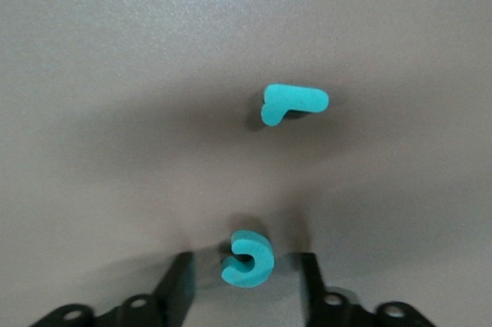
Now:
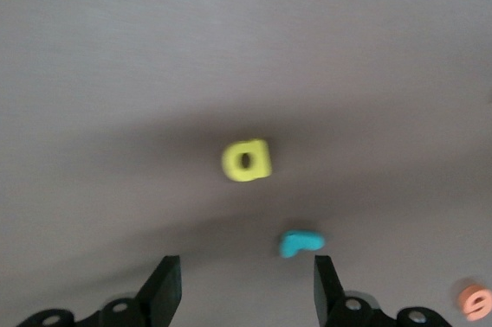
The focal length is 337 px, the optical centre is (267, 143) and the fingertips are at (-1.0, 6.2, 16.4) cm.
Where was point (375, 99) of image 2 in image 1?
out of view
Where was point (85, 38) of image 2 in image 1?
out of view
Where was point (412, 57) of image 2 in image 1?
out of view
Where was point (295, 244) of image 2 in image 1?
[282, 101]
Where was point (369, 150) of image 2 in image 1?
out of view
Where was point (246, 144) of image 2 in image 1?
out of view
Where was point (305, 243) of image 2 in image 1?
[299, 99]
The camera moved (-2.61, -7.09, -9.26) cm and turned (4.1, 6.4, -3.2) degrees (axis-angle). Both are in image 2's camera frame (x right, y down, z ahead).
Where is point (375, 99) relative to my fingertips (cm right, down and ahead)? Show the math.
In image 1: out of view, so can't triangulate
Depth by eye: about 22.0 cm
Right of the camera = (x - centre x) * depth / focal length = (375 - 267) * 22.0 / 337 = 7.1 cm
Down from the camera = (y - centre y) * depth / focal length = (99 - 143) * 22.0 / 337 = -2.9 cm
Offset = (right, down, depth) - fingertips = (7.1, -2.9, 22.0) - (-1.0, 6.2, 16.4) = (8.1, -9.1, 5.6) cm
Between the fingers? no
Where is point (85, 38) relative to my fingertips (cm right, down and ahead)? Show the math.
In image 1: out of view, so can't triangulate
Depth by eye: about 18.4 cm
Right of the camera: about -10.1 cm
Down from the camera: about -5.8 cm
Offset = (right, down, depth) - fingertips = (-10.1, -5.8, 18.4) - (-1.0, 6.2, 16.4) = (-9.1, -12.0, 2.0) cm
Between the fingers? no
